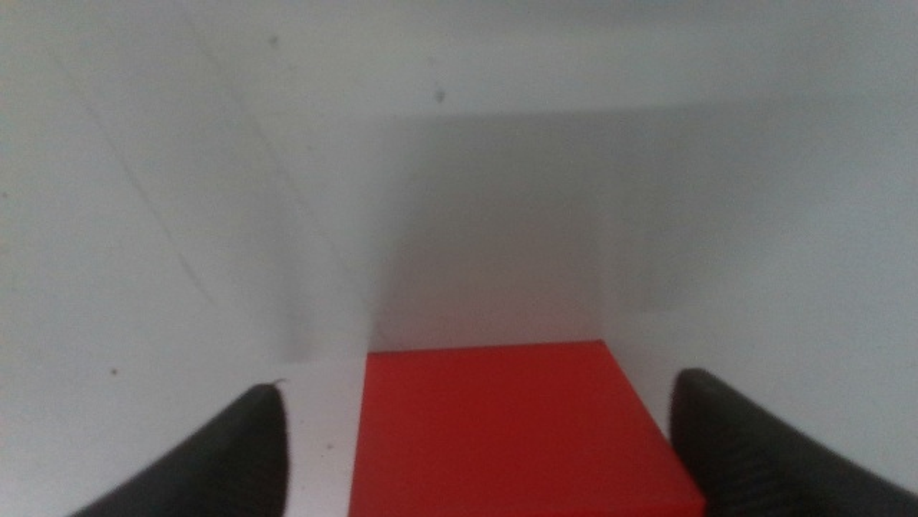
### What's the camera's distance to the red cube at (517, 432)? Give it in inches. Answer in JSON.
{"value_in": 4.5}

